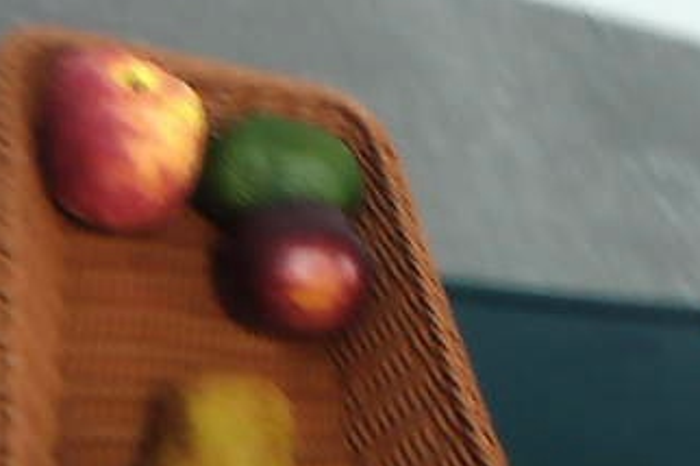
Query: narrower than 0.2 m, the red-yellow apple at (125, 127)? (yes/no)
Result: Yes
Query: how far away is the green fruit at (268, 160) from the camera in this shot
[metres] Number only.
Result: 0.451
